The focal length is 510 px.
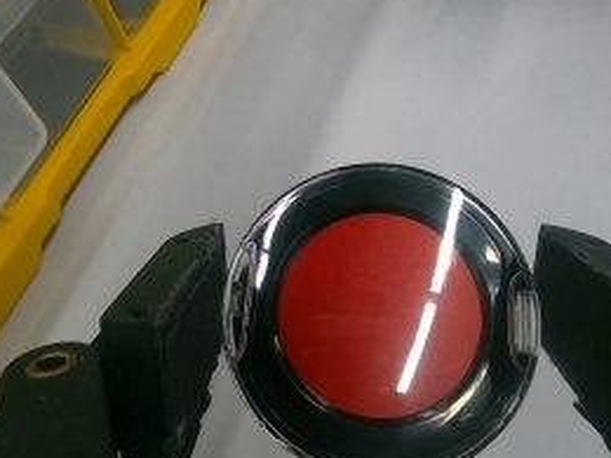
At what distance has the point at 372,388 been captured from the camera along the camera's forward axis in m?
0.079

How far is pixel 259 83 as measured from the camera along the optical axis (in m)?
0.324

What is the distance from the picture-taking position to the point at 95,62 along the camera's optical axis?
11.62 inches

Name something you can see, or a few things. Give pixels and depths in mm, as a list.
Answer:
- case (379,318): 82 mm

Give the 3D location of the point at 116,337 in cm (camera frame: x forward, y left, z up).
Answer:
(6.9, 2.5, -1.4)

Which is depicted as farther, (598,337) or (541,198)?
(541,198)

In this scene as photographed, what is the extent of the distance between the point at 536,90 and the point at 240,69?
7.28 inches

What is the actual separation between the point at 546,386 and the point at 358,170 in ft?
0.588

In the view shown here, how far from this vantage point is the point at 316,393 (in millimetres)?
80

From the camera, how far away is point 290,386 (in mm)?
80

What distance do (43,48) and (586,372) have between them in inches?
10.97

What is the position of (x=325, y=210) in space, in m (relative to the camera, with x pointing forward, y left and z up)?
(0.088, -0.004, 0.003)

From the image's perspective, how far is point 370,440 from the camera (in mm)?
78

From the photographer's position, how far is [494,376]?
0.259 feet

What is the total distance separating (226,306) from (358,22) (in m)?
0.301

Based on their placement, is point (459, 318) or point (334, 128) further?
point (334, 128)

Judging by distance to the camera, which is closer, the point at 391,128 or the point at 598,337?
the point at 598,337

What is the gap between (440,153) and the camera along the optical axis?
0.283 m
